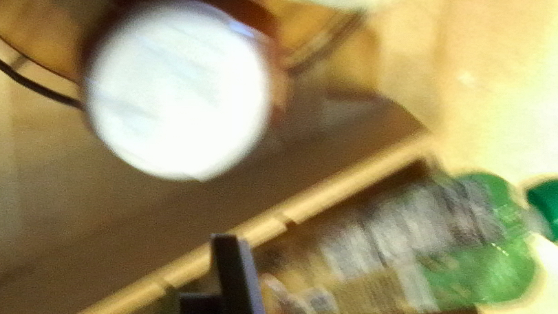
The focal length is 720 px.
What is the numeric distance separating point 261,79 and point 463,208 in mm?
163

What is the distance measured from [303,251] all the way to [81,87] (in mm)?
180

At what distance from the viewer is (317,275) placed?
0.37 metres

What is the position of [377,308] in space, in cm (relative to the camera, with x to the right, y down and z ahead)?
(4.9, 7.7, 37.5)

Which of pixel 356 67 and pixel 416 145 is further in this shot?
pixel 356 67

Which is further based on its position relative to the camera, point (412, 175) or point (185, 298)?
point (412, 175)

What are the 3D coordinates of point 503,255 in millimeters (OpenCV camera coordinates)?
(102, 46, 351)

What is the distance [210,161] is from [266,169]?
6.71 inches

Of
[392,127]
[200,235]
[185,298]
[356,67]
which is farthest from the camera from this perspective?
[356,67]

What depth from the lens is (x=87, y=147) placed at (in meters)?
0.39

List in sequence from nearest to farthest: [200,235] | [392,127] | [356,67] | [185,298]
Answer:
[185,298] < [200,235] < [392,127] < [356,67]

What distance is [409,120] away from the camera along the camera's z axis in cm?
36.8

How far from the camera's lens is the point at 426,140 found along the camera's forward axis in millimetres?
343

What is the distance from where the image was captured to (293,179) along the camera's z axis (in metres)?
0.36

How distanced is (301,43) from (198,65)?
0.16 meters

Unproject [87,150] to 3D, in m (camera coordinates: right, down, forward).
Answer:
(-0.106, -0.004, 0.393)

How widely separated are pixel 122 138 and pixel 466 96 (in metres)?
0.24

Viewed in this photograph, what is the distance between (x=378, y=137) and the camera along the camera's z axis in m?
0.36

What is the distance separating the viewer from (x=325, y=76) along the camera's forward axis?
0.39 metres

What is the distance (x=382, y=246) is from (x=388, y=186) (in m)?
0.03

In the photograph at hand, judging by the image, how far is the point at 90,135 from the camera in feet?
1.28

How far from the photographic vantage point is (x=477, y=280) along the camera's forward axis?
358mm

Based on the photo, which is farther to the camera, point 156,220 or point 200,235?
point 156,220
